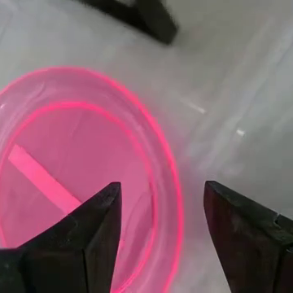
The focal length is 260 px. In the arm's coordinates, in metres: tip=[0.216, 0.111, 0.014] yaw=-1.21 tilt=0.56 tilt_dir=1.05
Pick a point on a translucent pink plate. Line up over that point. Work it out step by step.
Translucent pink plate: pixel (69, 162)
Where the gripper would land: (185, 187)
Offset right in the picture ≈ -0.078 m
Offset up in the picture ≈ 0.014 m
Picture right, in the arm's axes = (cos(yaw), sin(yaw)) = (cos(-1.21), sin(-1.21)) = (0.353, -0.936)
Picture up, in the arm's axes = (-sin(yaw), cos(yaw)) = (0.936, 0.353)
Move = offset right × picture right + offset up × picture up = -0.078 × (0.353, -0.936) + 0.014 × (0.936, 0.353) = (-0.014, 0.078) m
Target = tip + move = (0.216, 0.111) + (-0.014, 0.078) = (0.202, 0.189) m
Length of the move = √((-0.014)² + 0.078²) = 0.079 m
Lined up before the move (within 0.02 m)? 0.079 ≥ 0.02, so no
